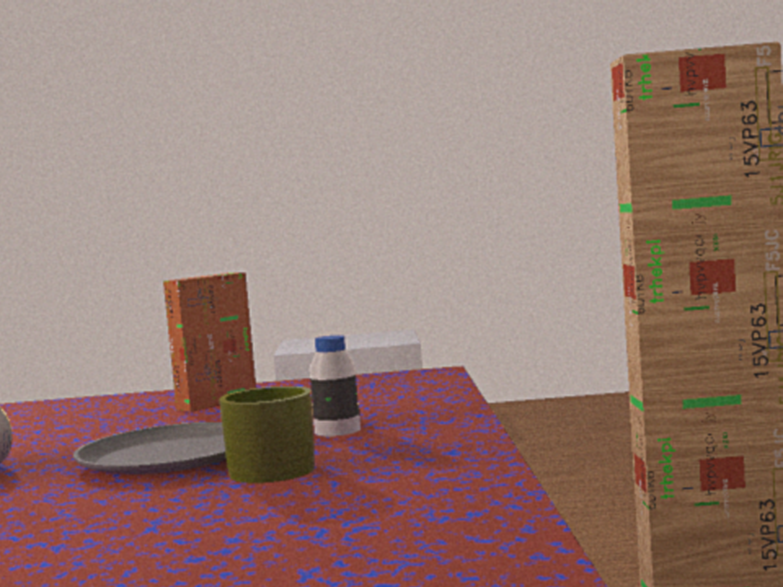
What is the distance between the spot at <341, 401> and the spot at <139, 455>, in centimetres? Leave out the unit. 19.8
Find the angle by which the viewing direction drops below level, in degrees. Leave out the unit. 5
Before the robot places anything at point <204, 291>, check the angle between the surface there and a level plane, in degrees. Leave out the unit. 90
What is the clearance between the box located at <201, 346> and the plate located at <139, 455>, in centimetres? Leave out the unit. 14.6
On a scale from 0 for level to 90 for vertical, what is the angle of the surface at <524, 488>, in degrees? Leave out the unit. 0
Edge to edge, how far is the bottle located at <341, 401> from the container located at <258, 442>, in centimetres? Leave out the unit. 9.4
